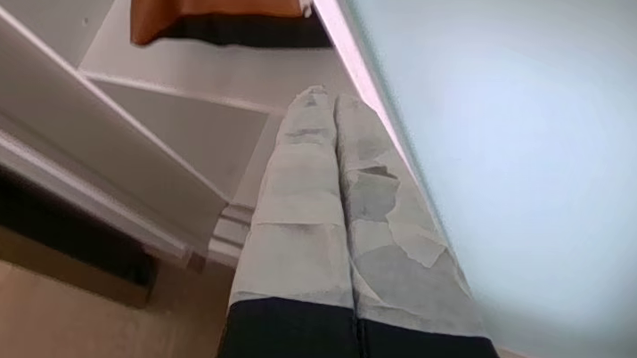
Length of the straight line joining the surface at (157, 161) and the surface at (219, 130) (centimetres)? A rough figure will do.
approx. 13 centimetres
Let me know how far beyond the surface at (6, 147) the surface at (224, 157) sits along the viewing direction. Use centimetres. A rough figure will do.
approx. 35 centimetres
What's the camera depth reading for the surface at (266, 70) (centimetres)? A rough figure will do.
approx. 55 centimetres
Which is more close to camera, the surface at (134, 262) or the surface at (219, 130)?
the surface at (219, 130)
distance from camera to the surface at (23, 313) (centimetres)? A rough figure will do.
approx. 121 centimetres
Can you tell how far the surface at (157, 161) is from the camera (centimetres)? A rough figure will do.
approx. 85 centimetres
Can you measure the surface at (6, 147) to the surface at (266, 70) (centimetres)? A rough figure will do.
approx. 32 centimetres
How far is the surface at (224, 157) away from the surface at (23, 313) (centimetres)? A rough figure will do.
approx. 62 centimetres
